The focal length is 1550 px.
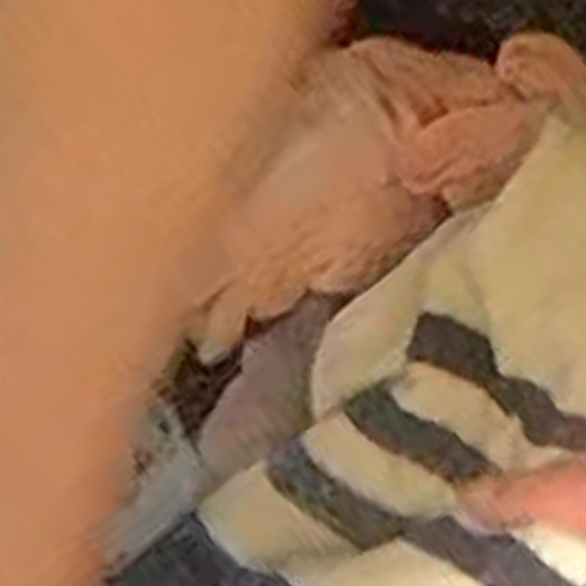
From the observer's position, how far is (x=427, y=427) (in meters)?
0.48

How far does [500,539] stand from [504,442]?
0.04 m

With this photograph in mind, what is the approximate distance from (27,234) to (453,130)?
0.18 meters

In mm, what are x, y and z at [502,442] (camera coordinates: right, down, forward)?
(68, 48, 502)

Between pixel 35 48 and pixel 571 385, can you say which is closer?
pixel 35 48

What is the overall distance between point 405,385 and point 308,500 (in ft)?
0.16

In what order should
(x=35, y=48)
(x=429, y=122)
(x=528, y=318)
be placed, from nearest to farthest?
(x=35, y=48), (x=528, y=318), (x=429, y=122)

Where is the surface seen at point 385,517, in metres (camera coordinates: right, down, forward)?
(0.030, 0.072, 0.499)

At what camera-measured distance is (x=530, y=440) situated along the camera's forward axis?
0.49 metres

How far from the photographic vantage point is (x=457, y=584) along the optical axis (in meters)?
0.48

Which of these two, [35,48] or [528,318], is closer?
[35,48]

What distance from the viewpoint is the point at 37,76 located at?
37.6 centimetres

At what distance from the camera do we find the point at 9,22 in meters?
0.37

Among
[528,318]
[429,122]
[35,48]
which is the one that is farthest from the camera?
[429,122]

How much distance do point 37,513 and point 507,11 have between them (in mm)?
307

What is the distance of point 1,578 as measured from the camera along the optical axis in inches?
17.26

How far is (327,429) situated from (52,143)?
15.2 cm

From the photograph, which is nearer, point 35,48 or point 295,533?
point 35,48

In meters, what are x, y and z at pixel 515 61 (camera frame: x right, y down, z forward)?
(0.075, -0.078, 0.523)

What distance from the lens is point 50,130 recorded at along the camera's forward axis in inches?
15.17

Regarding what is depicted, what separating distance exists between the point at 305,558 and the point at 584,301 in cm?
12.0

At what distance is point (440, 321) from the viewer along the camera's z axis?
0.48 metres

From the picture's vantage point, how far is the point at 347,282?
1.779 ft
